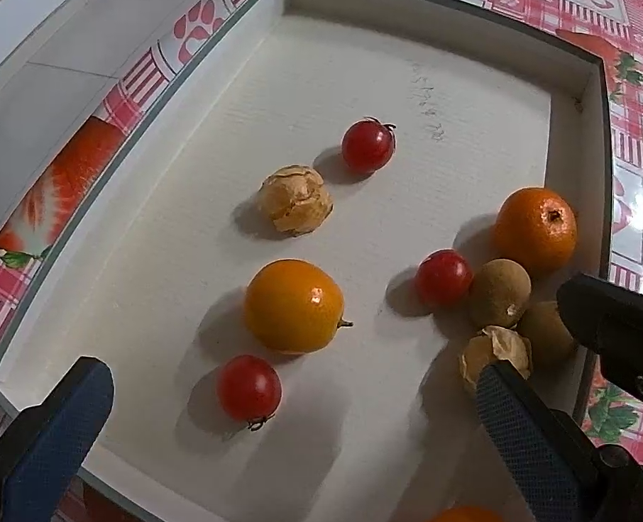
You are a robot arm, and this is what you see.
How far off is point (7, 132) from whoever took this picture? Round it. Answer in a sentence.
=> The camera is 97 centimeters from point (7, 132).
Assess if point (456, 289) is at a larger distance from the camera than point (609, 70). Reply YES or NO.
=> NO.
What distance separates point (370, 329) from the camera? Round it. Answer in a sentence.
=> The camera is 17 centimeters from point (370, 329).
Range to point (231, 520)? Round it. Tell me briefly.
=> Somewhere near 14 centimeters.
